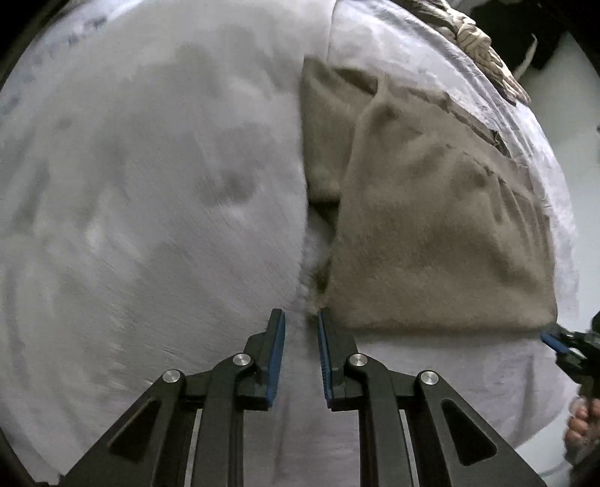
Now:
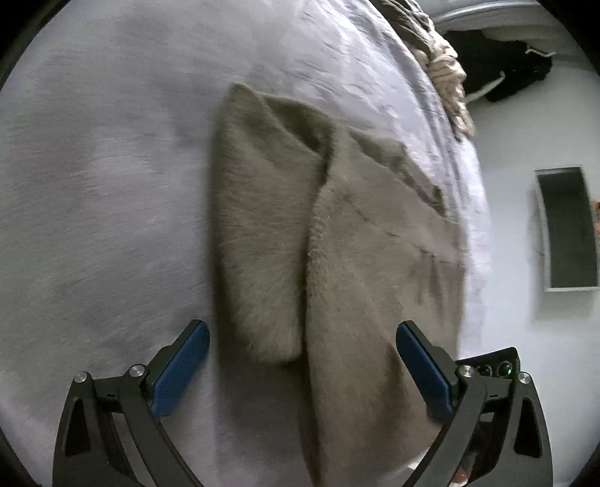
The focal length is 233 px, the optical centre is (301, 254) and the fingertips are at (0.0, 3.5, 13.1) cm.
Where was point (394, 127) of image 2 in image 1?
[436, 84]
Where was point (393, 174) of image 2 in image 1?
[441, 109]
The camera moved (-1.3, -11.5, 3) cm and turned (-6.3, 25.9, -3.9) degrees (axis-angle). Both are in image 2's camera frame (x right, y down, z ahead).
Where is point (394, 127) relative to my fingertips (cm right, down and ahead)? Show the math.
Match in image 1: (436, 84)
Lens distortion: too large to triangulate
Depth by eye ≈ 24.2 cm
Right of the camera ≈ 11.6 cm
Down from the camera ≈ -15.8 cm
Offset = (right, down, depth) − fingertips = (11.6, -15.8, 24.2) − (0.0, 3.5, 13.1) = (11.6, -19.3, 11.1) cm
Would the fingertips close on that exact spot? no
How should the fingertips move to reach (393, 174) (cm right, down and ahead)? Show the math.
Match in image 1: (441, 109)
Lens distortion: too large to triangulate
Depth by eye ≈ 23.5 cm
Right of the camera ≈ 10.4 cm
Down from the camera ≈ -8.9 cm
Offset = (right, down, depth) − fingertips = (10.4, -8.9, 23.5) − (0.0, 3.5, 13.1) = (10.4, -12.4, 10.4) cm
Would the fingertips close on that exact spot? no
